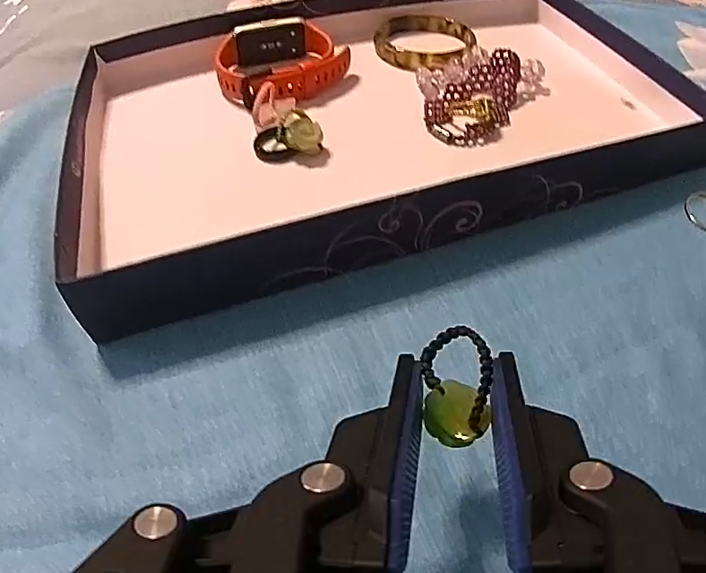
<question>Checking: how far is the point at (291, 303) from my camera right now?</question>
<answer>19.2cm.</answer>
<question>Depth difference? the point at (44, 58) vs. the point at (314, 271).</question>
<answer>24.2cm.</answer>
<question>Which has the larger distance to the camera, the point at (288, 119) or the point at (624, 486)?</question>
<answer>The point at (288, 119).</answer>
